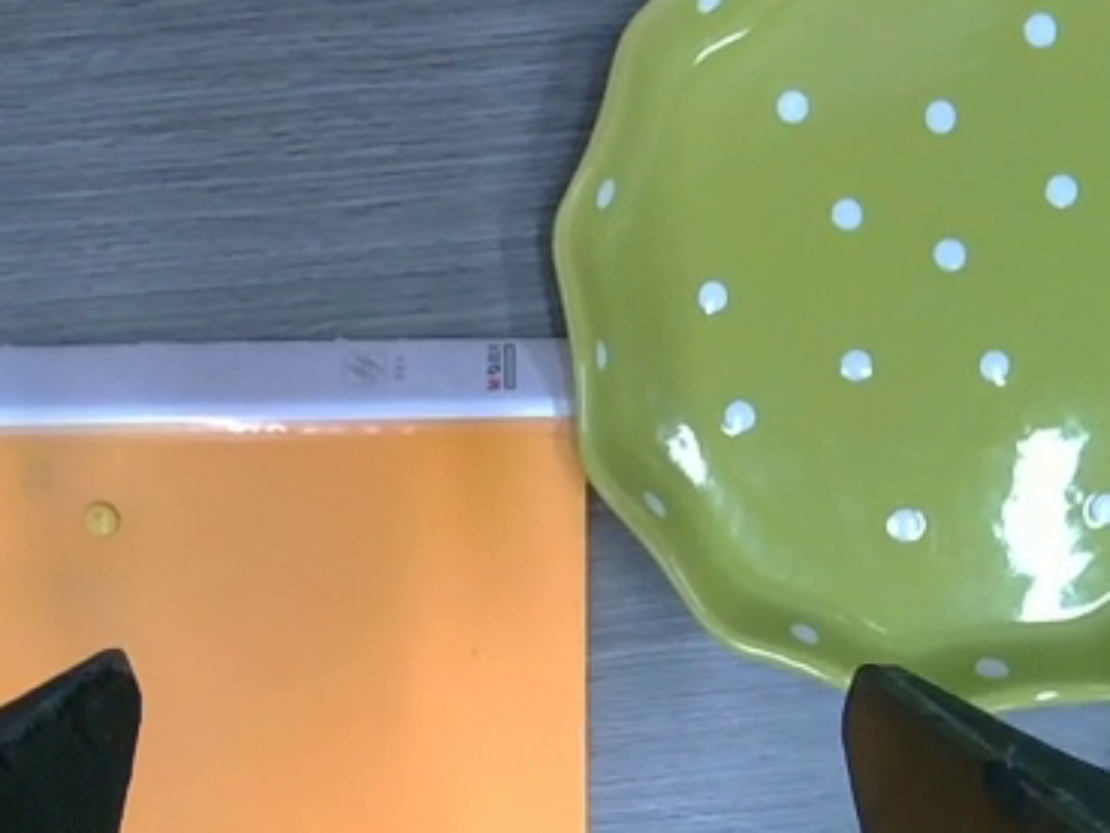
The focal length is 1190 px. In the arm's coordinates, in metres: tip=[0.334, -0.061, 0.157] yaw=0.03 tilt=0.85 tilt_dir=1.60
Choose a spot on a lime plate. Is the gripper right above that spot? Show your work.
Lime plate: at (993, 261)
Spot straight below the gripper: (504, 600)
Error right in the image ≈ 0.115 m
Error up in the image ≈ 0.081 m
Image right, in the arm's axes = (cos(yaw), sin(yaw)) = (cos(0.03), sin(0.03)) = (1.000, 0.030)
Image up, in the arm's axes = (-sin(yaw), cos(yaw)) = (-0.030, 1.000)
Move = error right · image right + error up · image up = 0.115 · (1.000, 0.030) + 0.081 · (-0.030, 1.000) = (0.113, 0.084) m
Target = tip + move = (0.334, -0.061) + (0.113, 0.084) = (0.447, 0.023) m
Distance to move = √(0.113² + 0.084²) = 0.141 m
Lined up (within 0.02 m)? 0.141 ≥ 0.02, so no
